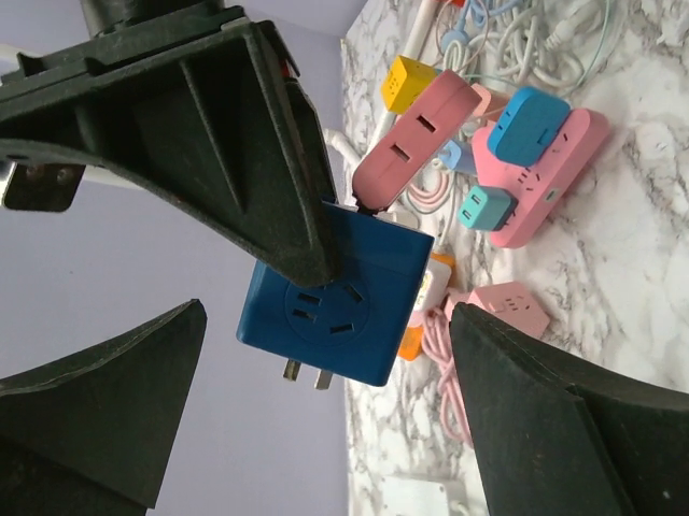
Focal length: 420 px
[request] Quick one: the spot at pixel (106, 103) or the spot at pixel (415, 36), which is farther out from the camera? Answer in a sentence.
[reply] As for the spot at pixel (415, 36) and the spot at pixel (106, 103), the farther away is the spot at pixel (415, 36).
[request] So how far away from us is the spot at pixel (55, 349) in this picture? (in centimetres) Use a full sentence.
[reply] The camera's distance to the spot at pixel (55, 349) comes out to 65.4 cm.
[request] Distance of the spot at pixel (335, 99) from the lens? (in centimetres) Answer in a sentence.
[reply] The z-distance from the camera to the spot at pixel (335, 99) is 99.6 cm.
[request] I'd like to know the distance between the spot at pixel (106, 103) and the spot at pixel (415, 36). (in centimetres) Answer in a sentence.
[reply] The distance of the spot at pixel (106, 103) from the spot at pixel (415, 36) is about 65.3 cm.
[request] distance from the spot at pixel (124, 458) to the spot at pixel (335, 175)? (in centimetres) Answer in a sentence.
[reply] In the real scene, the spot at pixel (124, 458) and the spot at pixel (335, 175) are separated by 87.8 cm, point to point.
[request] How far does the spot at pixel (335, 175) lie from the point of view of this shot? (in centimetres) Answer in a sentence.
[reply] The spot at pixel (335, 175) has a depth from the camera of 94.1 cm.
